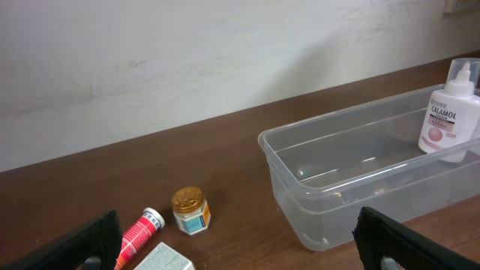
From the gripper camera's point of view, where exactly is the jar? Please answer with x, y, z in centimeters using the axes x right, y down, z forward. Answer: [-6.3, 8.0, 29.5]
What is the position of the red tube expressed in the camera frame? Axes: x right, y down, z forward. Answer in centimeters. Answer: [-11.4, 11.0, 30.8]
Hey, could you tell me where the white bottle sits relative to the gripper camera? Give me x, y, z in centimeters, with the axes defined as x right, y down, z forward. Answer: [28.9, -2.7, 32.9]
